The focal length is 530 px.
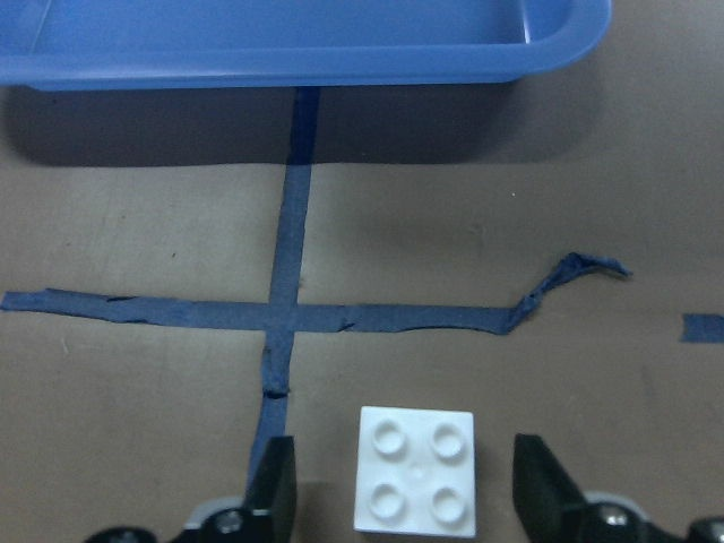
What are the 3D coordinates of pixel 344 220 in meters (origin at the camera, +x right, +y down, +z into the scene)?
(-0.007, -0.019, 0.197)

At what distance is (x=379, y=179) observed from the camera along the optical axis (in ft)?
0.666

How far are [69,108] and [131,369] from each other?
12.1cm

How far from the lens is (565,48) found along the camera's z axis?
182 millimetres

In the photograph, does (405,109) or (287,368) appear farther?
(405,109)

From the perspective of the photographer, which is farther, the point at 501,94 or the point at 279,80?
the point at 501,94

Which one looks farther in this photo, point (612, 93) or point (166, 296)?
point (612, 93)

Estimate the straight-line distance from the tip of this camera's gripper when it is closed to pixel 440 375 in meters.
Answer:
0.030

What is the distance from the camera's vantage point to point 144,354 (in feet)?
0.587

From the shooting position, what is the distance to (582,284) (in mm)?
183

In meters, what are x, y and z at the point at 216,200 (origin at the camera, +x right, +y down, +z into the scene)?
(-0.057, -0.027, 0.202)

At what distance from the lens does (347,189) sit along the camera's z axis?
20.2 centimetres

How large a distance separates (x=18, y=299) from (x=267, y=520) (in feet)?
0.443

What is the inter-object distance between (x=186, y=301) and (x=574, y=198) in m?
0.147

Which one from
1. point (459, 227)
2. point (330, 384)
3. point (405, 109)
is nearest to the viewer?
point (330, 384)

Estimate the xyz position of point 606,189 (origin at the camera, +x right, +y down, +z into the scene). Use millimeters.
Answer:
(91, -31, 198)

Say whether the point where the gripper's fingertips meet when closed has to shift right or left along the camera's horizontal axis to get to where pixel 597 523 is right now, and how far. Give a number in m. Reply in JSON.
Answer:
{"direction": "right", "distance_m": 0.035}

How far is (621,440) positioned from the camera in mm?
162

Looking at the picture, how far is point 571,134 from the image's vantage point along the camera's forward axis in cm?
20.8

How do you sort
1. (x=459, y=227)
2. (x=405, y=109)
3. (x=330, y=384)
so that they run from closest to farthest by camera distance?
(x=330, y=384)
(x=459, y=227)
(x=405, y=109)

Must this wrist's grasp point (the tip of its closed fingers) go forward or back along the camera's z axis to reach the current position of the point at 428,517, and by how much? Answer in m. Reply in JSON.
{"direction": "back", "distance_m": 0.022}

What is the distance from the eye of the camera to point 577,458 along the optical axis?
0.526 ft

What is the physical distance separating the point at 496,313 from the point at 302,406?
0.235ft

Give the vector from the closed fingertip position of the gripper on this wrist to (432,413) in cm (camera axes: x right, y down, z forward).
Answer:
(0.7, -1.8, -1.3)

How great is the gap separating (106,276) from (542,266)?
15.7 cm

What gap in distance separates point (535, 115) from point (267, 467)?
166 mm

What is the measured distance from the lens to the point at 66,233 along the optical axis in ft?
0.653
